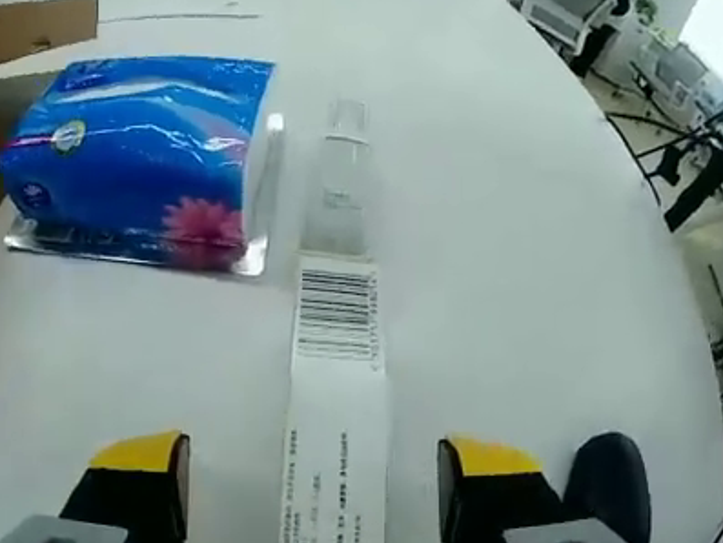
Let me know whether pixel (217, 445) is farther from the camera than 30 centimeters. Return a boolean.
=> False
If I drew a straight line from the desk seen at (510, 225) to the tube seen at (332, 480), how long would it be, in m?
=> Approximately 0.203 meters
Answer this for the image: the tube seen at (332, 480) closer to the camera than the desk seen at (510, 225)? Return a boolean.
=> True
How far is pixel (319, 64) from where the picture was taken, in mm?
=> Approximately 294 millimeters
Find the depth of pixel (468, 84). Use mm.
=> Approximately 335 millimeters
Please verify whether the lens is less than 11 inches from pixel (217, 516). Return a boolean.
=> True
